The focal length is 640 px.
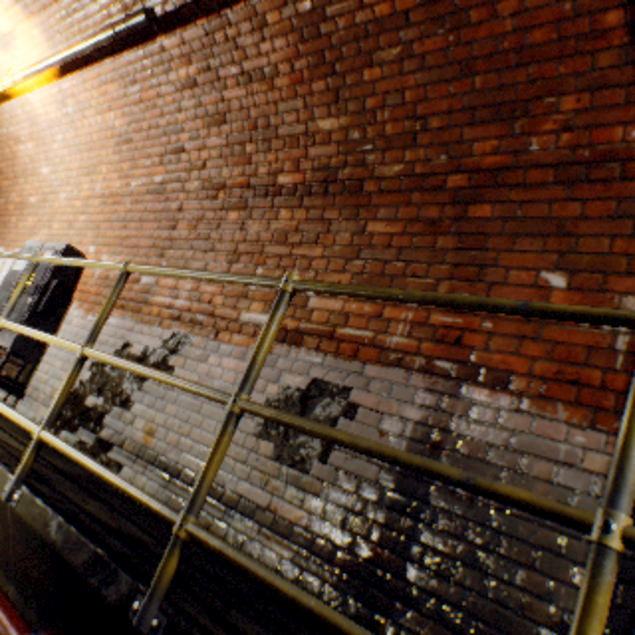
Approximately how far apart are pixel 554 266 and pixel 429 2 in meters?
1.72

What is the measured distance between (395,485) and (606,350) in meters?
1.20

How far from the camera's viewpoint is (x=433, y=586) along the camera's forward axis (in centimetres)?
316

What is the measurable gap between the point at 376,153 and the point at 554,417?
2016 mm

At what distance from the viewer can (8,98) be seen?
7847 mm

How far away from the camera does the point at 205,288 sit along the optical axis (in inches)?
204

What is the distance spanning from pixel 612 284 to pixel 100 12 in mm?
4992

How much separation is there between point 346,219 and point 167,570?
2.79m

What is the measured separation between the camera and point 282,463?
12.9ft

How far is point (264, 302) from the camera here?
4675 millimetres

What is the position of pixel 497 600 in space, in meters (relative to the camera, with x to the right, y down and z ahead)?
(0.73, 1.19, 2.99)

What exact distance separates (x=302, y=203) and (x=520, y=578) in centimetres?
278

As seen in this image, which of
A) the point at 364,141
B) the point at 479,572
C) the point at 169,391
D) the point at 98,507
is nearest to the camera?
the point at 479,572

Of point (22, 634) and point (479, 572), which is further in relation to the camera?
point (479, 572)

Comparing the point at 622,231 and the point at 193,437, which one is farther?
the point at 193,437

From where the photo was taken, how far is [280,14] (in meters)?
4.46

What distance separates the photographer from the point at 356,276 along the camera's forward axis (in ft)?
13.8

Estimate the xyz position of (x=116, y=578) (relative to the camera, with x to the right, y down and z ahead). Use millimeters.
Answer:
(-758, 959, 2358)

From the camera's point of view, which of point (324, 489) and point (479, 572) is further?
point (324, 489)

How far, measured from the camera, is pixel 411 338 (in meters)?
3.80

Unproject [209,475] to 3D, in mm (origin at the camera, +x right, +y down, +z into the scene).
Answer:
(-398, 554, 2285)

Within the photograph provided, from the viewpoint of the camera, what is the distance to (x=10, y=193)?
28.7 feet

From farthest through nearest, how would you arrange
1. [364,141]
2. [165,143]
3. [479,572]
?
1. [165,143]
2. [364,141]
3. [479,572]
